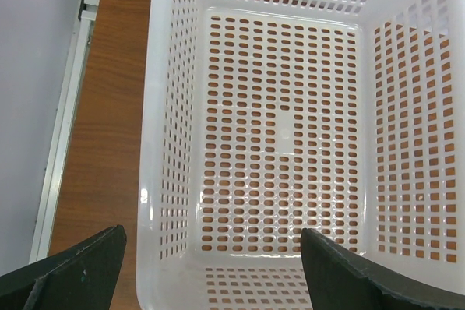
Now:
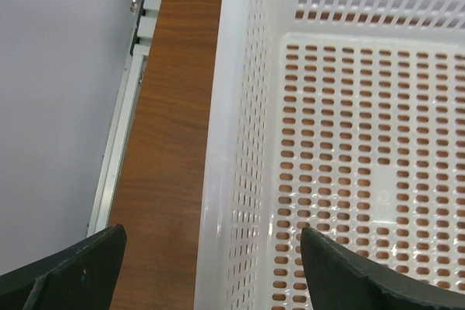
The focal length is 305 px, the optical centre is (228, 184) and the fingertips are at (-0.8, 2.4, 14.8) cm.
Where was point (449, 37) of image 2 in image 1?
[330, 17]
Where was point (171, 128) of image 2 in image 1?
[117, 81]
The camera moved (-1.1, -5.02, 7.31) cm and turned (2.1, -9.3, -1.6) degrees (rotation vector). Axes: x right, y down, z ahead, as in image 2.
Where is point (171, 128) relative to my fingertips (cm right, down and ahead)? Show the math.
In image 1: (117, 81)
Lens distortion: small
With the camera's turn undone = (117, 81) rotated by (-2.1, 9.3, 1.6) degrees = (174, 95)
Shift in y = 95 − 128 = -33 px
Pixels from centre = 95 − 184 = -89 px
Depth = (focal length × move down − pixels from centre × move ahead) / shift = (305 × (-5.02) − (-89) × 7.31) / (-33) = (-1531.1 − (-650.59)) / (-33) = -880.51 / (-33) = 26.7 cm
Right of the camera = (x − centre x) × depth / focal length = (171 − 228) × 26.7 / 305 = -5.0 cm
Down from the camera = (y − centre y) × depth / focal length = (128 − 184) × 26.7 / 305 = -4.9 cm
Offset = (right, down, depth) − fingertips = (-5.0, -4.9, 26.7) − (-0.8, 2.4, 14.8) = (-4.2, -7.3, 11.9) cm
Would the fingertips close on that exact spot? no
